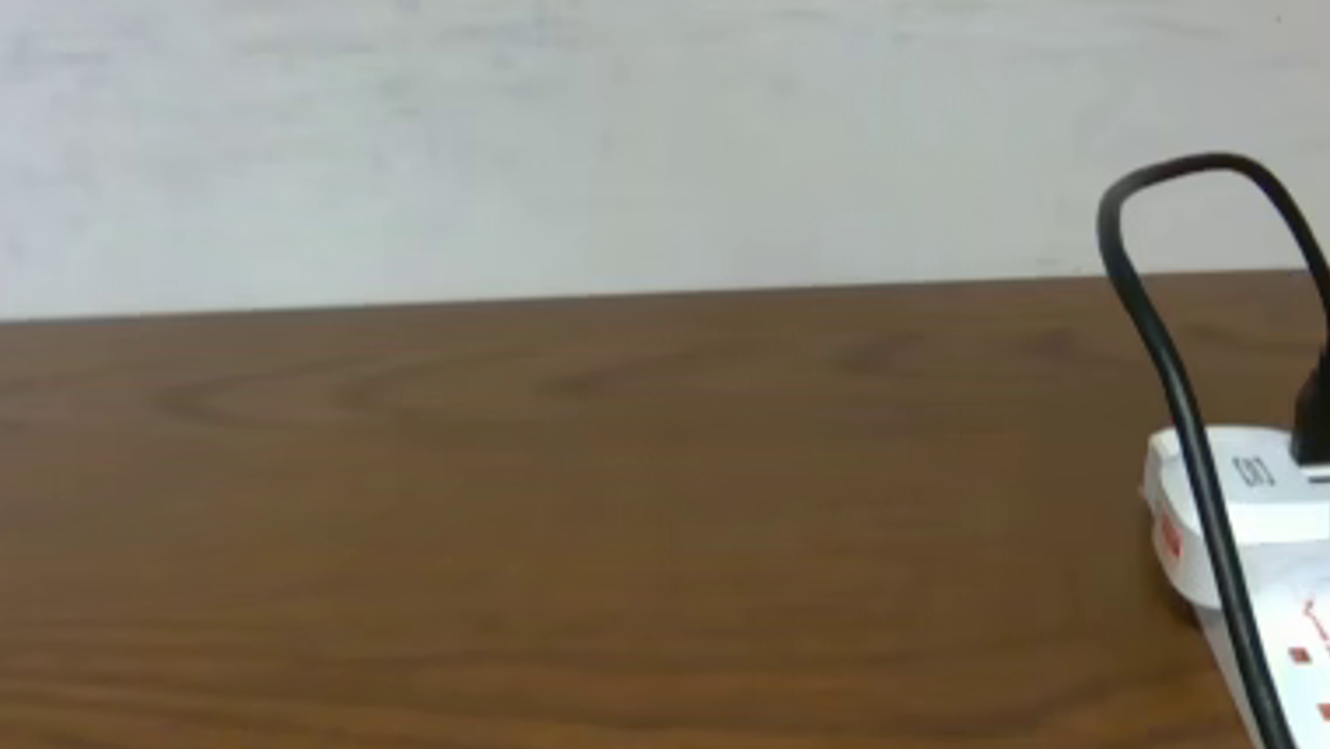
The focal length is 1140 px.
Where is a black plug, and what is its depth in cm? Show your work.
Location: (1328, 390)
Edge pixels: (1324, 355), (1324, 463)
Apparent size = 463 - 355 = 108 px
True size ≈ 3.2 cm
Distance = focal length × true size / apparent size = 1140 × 3.2 / 108 = 33.8 cm
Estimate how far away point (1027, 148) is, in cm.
58.3
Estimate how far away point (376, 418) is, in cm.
52.2
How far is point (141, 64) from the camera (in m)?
0.571
